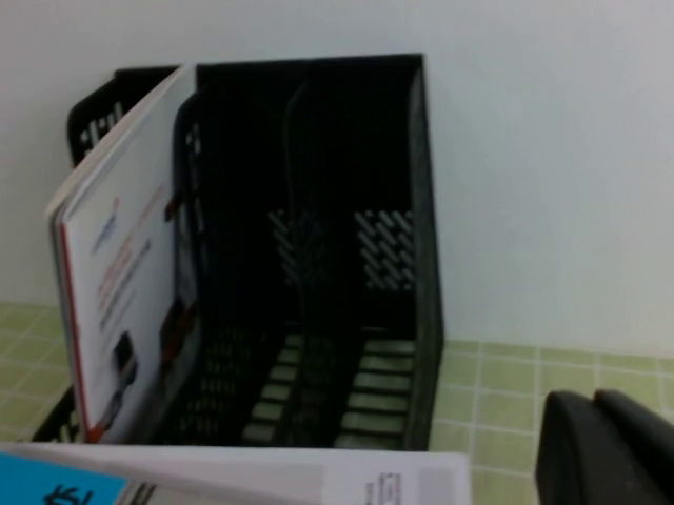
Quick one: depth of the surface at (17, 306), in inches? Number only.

28

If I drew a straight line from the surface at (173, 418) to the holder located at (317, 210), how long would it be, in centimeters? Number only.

20

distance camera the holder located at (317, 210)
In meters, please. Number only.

0.50

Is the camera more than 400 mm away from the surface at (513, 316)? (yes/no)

yes

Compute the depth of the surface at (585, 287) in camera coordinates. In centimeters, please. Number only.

54

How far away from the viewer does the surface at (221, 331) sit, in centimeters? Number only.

57

